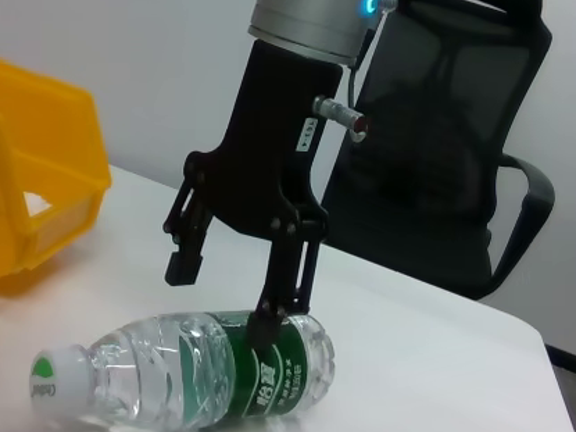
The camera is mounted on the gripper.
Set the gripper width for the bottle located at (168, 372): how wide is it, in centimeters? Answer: Around 5.6 cm
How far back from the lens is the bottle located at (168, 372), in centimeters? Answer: Around 41.9 cm
